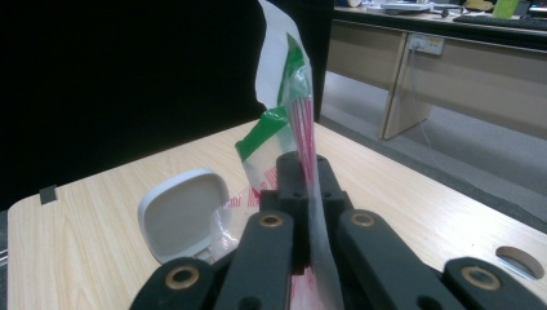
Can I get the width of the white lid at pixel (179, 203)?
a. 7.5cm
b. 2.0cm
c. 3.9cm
a.
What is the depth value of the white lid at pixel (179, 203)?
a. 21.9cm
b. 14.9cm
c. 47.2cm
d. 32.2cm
a.
